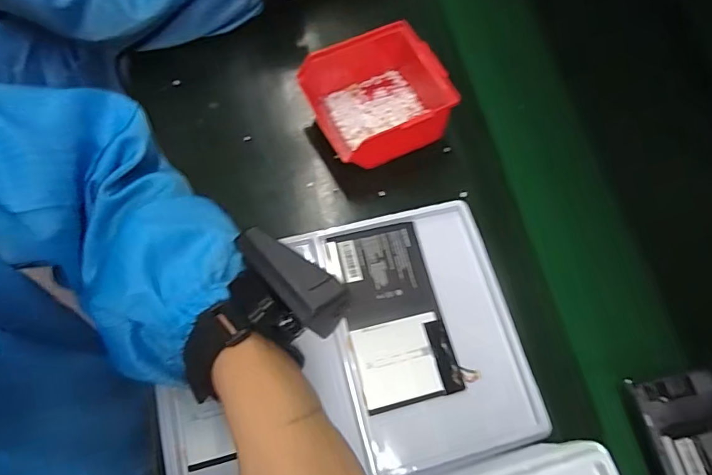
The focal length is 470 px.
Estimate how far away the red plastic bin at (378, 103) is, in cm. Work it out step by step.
Edge pixels: (316, 124), (443, 64)
Actual span ≈ 15.2 cm
Span in the image = sqrt((443 - 316)^2 + (124 - 64)^2) = 140 px
Distance = focal length * actual span / span in the image = 470 * 15.2 / 140 = 51.0 cm
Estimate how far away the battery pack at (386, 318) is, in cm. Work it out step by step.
Edge pixels: (372, 227), (417, 402)
Actual span ≈ 17.3 cm
Span in the image = sqrt((417 - 372)^2 + (402 - 227)^2) = 181 px
Distance = focal length * actual span / span in the image = 470 * 17.3 / 181 = 44.9 cm
